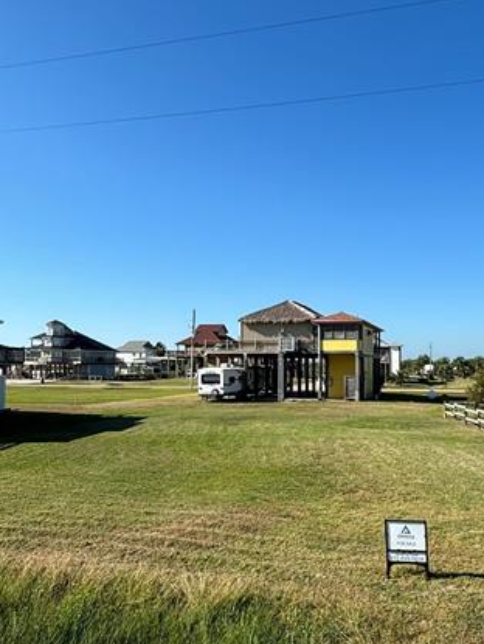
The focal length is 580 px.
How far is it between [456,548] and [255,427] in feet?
53.4

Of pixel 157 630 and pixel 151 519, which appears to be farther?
pixel 151 519

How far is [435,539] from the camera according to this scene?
9.03 metres

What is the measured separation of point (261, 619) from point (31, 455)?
1283cm

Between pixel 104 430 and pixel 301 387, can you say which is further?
pixel 301 387

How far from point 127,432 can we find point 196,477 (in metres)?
9.42

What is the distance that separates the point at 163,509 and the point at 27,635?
4166mm

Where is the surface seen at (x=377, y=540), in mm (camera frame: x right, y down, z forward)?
(2202, 3568, 9067)

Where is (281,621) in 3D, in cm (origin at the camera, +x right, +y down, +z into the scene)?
(46, 340, 643)

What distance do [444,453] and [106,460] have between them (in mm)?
9925

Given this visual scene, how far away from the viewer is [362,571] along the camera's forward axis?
25.2 ft

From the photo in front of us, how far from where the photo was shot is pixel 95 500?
1196cm

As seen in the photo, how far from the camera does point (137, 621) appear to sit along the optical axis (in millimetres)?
6942

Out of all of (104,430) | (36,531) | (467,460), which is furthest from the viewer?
(104,430)

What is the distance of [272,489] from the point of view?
41.7 ft

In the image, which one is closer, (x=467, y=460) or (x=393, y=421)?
(x=467, y=460)

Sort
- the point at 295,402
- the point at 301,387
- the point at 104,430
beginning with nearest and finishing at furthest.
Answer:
the point at 104,430
the point at 295,402
the point at 301,387

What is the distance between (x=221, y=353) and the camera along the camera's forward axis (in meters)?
42.9

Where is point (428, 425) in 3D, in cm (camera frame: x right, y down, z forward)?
(838, 475, 2502)

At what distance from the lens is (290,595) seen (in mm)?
6927

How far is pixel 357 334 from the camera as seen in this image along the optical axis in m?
40.3

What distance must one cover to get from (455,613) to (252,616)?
2.34 m

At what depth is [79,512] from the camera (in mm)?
11005
